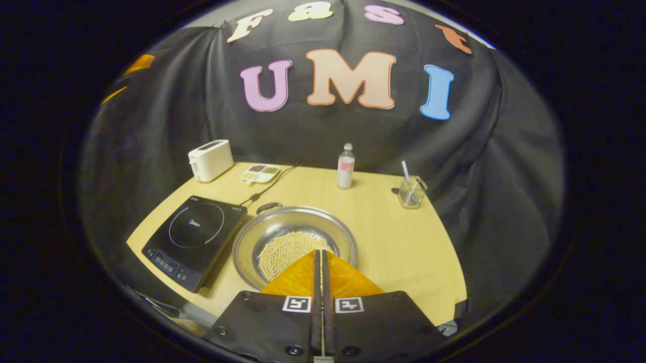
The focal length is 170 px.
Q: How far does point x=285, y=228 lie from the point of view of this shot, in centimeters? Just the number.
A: 42.2
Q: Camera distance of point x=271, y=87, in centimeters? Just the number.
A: 59.6
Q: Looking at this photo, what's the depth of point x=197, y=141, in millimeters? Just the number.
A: 741
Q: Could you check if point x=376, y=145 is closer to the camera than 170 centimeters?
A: Yes.
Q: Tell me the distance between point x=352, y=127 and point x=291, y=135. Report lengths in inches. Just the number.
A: 11.7
